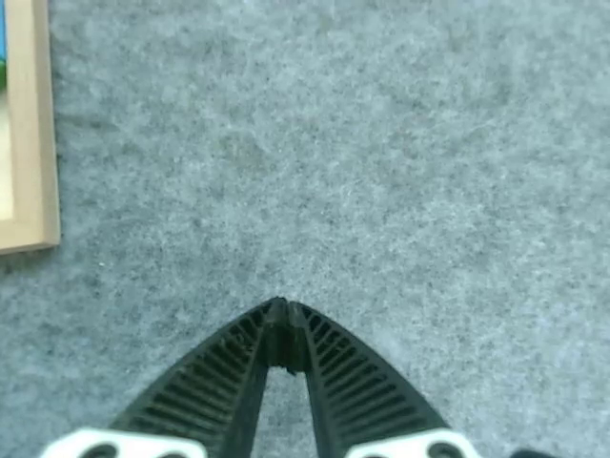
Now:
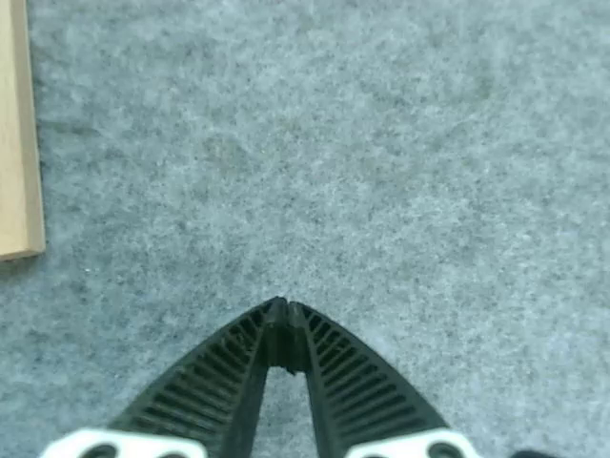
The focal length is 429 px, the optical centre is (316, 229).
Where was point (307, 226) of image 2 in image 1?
[321, 227]
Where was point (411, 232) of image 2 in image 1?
[425, 236]
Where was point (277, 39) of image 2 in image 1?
[297, 39]
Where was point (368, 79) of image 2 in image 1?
[387, 82]
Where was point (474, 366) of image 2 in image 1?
[485, 372]
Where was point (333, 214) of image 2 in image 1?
[347, 215]
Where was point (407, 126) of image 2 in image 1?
[424, 129]
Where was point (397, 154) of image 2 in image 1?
[414, 157]
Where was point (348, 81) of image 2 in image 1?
[366, 83]
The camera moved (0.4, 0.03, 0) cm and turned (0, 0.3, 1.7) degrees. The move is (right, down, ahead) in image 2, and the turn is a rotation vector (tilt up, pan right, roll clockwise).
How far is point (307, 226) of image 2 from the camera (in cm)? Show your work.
Match in image 1: (321, 227)
Lens distortion: small
Corrected for the turn = (321, 227) rotated by (0, -0.3, -1.7) degrees = (319, 227)
Shift in x = 319 - 307 = 12 px
Pixels from centre = 319 - 316 = 3 px
Depth = (focal length * move right - pixels from centre * move ahead) / shift = (429 * 0.4 - 3 * 0) / 12 = (171.6 - 0) / 12 = 171.6 / 12 = 14.3 cm
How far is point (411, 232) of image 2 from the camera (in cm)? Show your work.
Match in image 1: (425, 236)
Lens distortion: small
Corrected for the turn = (425, 236) rotated by (0, -0.3, -1.7) degrees = (423, 233)
Shift in x = 423 - 411 = 12 px
Pixels from centre = 423 - 316 = 107 px
Depth = (focal length * move right - pixels from centre * move ahead) / shift = (429 * 0.4 - 107 * 0) / 12 = (171.6 - 0) / 12 = 171.6 / 12 = 14.3 cm
